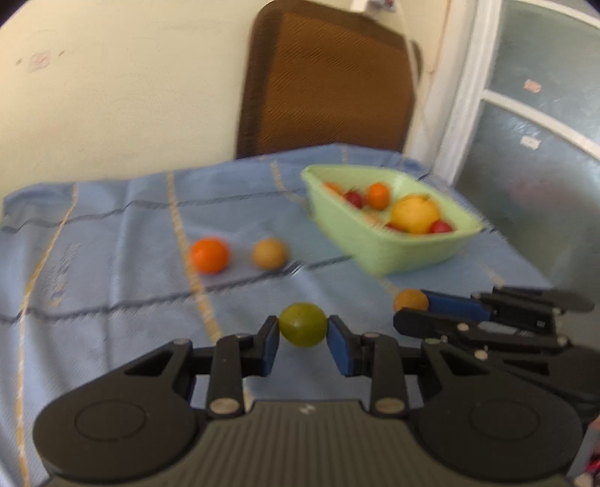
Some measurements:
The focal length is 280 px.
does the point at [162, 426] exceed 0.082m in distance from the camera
no
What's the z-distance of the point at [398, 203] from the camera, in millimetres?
301mm
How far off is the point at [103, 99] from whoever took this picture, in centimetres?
25.9cm
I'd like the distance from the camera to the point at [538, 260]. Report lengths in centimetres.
41.8cm
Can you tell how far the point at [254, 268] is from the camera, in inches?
9.1in
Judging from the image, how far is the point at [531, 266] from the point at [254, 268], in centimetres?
42.1cm
